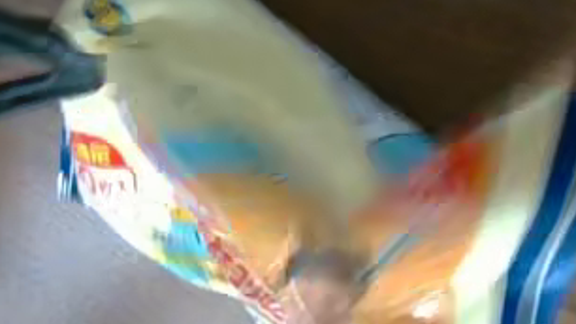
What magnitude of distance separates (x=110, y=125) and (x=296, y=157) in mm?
65

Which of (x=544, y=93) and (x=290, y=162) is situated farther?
(x=290, y=162)

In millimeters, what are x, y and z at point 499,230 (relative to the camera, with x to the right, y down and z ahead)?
(58, 19, 164)

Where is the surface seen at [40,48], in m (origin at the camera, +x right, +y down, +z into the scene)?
(-0.075, -0.035, 0.194)

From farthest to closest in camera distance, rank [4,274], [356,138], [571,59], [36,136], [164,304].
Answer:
[4,274] → [36,136] → [164,304] → [356,138] → [571,59]

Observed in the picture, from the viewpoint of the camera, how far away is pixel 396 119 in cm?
18.6

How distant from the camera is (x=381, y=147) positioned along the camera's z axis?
17.8 cm

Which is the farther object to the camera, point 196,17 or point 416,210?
point 196,17

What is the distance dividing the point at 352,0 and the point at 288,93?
0.04m

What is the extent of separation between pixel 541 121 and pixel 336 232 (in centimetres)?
6.4

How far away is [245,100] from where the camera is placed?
0.613 feet

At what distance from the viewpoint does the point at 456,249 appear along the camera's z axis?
16.5 centimetres

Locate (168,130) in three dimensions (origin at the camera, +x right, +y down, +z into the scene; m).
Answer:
(-0.036, -0.010, 0.189)

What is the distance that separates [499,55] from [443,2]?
2.3 cm

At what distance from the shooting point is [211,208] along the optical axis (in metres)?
0.18

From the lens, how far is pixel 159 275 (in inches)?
11.46

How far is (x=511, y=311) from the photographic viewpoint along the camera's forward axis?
0.17 metres

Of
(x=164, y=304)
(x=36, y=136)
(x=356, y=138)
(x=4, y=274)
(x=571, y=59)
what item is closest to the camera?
(x=571, y=59)

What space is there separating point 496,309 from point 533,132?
52mm

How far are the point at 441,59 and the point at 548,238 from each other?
0.195ft

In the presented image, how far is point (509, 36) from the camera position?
0.16 m

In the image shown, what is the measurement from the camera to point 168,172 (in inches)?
7.46
